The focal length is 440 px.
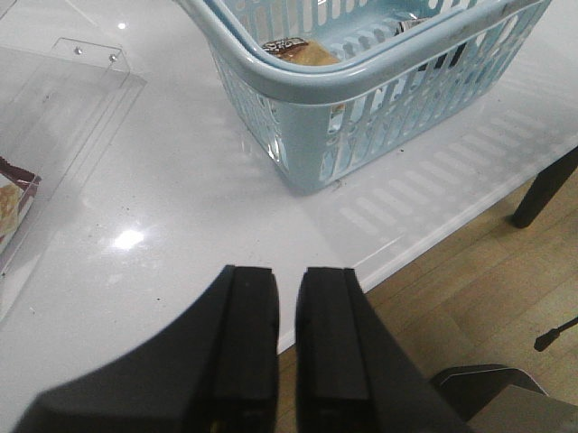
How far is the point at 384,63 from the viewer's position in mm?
260

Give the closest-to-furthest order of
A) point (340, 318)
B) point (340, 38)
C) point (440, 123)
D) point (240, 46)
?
point (340, 318) → point (240, 46) → point (440, 123) → point (340, 38)

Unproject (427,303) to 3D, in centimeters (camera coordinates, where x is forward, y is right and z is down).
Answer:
(118.0, 36.6, 28.4)

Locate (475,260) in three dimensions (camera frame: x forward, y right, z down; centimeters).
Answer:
(123.8, 51.6, 17.7)

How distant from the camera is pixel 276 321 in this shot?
4.02 inches

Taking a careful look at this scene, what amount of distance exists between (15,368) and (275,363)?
368 mm

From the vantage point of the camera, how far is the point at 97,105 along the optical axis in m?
0.491

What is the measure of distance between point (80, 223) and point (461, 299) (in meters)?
1.034

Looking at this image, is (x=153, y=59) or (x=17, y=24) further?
(x=17, y=24)

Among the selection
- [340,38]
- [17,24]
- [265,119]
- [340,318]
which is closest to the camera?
[340,318]

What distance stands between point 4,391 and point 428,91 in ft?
1.365

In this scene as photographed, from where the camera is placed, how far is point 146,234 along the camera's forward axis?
411mm

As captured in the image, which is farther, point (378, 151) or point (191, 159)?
point (191, 159)

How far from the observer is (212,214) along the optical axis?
41.9cm

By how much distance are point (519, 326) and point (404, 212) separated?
92.5cm

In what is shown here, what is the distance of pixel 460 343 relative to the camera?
1124 mm

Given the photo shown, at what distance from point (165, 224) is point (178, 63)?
0.207 m

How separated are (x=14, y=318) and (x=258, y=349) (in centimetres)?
38.0

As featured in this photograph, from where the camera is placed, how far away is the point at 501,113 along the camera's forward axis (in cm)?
46.6

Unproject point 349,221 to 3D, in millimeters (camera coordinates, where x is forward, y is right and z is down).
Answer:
(411, 56, 23)

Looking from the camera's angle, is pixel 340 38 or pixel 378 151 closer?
pixel 378 151

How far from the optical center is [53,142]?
1.534ft

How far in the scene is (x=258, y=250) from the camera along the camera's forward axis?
1.313 feet
